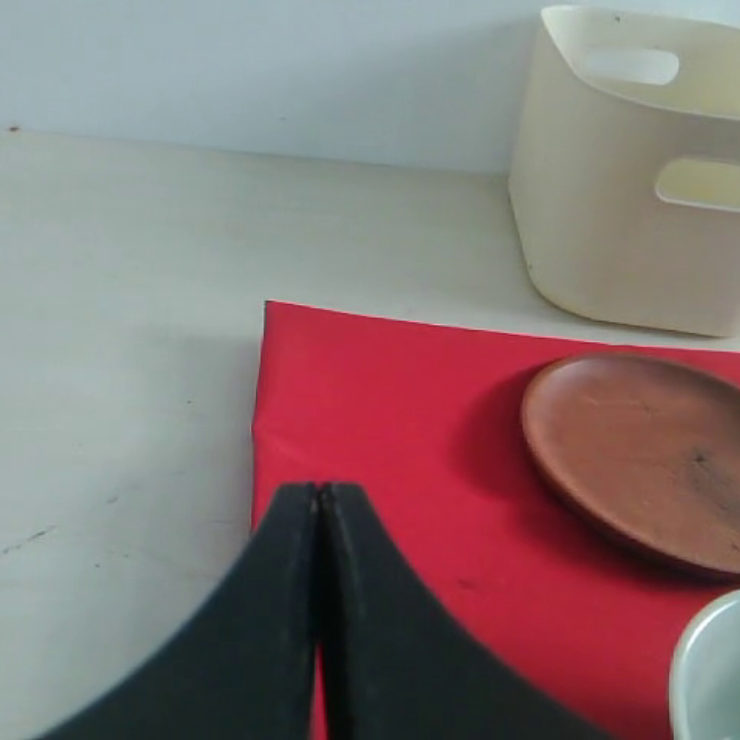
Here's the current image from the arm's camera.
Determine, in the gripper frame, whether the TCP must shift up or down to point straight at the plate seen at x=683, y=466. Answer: Down.
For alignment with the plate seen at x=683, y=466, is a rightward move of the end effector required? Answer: Yes.
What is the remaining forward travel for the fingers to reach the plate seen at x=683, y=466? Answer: Around 22.0 cm.
